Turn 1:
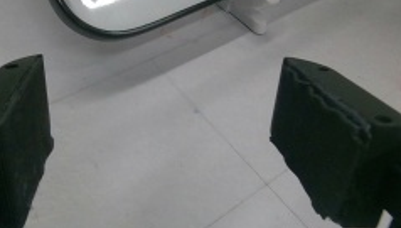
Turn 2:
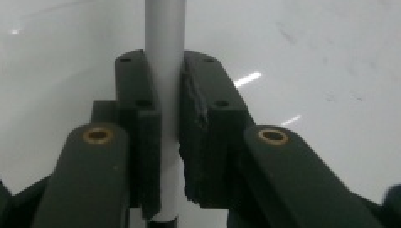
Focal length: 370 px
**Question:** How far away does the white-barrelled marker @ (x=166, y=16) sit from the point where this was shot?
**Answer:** 9.3 cm

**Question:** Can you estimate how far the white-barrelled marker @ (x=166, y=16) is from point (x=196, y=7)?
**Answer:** 3.3 cm

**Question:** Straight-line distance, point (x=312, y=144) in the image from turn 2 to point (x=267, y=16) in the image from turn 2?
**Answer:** 5.3 cm

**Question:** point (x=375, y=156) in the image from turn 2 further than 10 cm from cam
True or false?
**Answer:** true

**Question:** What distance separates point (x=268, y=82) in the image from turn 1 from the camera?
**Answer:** 21.6 cm

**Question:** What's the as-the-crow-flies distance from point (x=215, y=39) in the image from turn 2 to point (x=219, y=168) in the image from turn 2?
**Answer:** 5.6 cm

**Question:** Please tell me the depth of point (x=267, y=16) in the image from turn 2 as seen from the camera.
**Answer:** 13.6 cm

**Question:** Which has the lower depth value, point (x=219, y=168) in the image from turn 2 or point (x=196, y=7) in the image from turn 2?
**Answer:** point (x=219, y=168) in the image from turn 2

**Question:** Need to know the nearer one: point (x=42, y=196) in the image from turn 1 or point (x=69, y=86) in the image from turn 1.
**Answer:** point (x=42, y=196) in the image from turn 1

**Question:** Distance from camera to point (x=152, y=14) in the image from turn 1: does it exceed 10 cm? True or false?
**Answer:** true

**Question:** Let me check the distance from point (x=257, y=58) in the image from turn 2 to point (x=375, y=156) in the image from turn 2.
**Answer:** 6.9 cm

